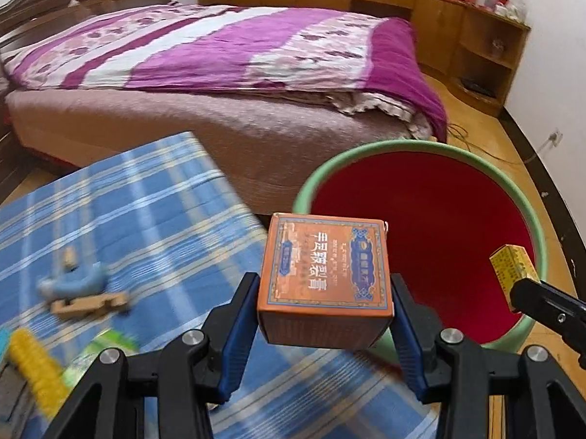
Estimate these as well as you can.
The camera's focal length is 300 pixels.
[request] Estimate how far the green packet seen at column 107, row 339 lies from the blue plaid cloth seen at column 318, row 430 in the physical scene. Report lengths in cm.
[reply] 14.9 centimetres.
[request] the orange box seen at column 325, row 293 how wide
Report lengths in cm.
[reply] 4.6 centimetres.
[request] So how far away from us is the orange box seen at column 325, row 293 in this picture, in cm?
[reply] 10.1 centimetres.
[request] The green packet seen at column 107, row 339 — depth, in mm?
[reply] 144 millimetres.
